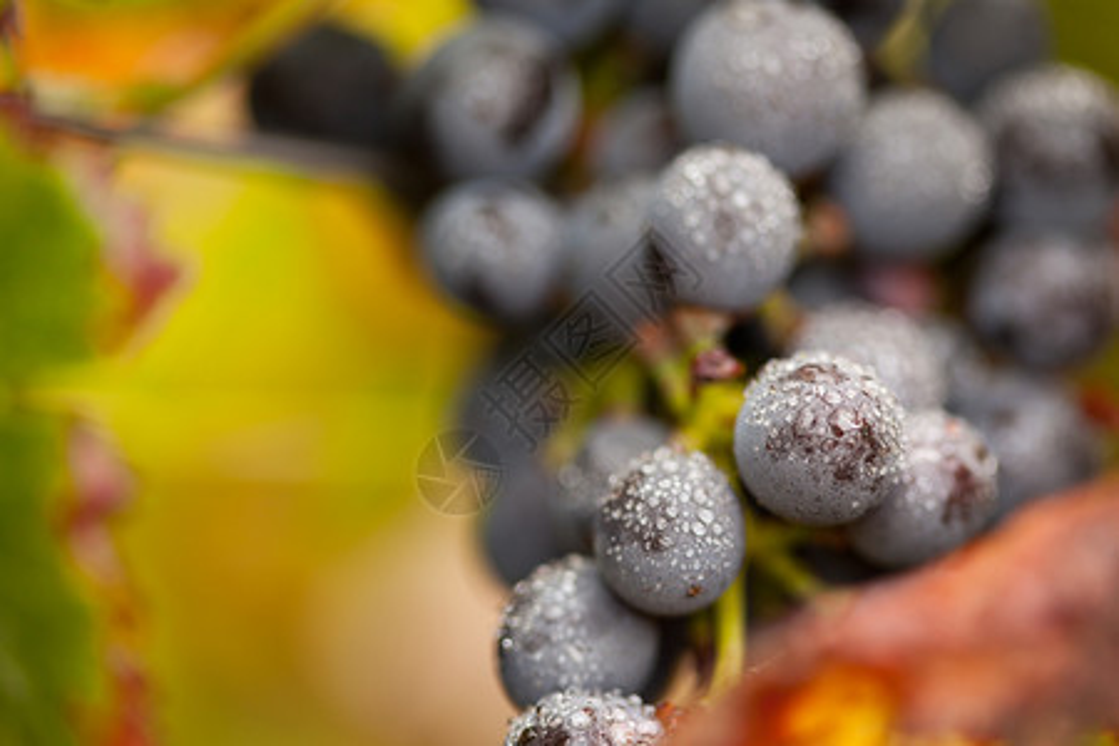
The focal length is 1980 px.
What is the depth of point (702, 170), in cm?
16.1
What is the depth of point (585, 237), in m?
0.182
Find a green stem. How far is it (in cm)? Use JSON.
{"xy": [729, 637], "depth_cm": 15.1}
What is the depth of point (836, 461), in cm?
14.5
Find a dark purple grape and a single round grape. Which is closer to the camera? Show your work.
Dark purple grape: at (819, 438), depth ≈ 14.5 cm
Single round grape: at (496, 100), depth ≈ 18.7 cm
Depths: 14.5 < 18.7
Answer: dark purple grape
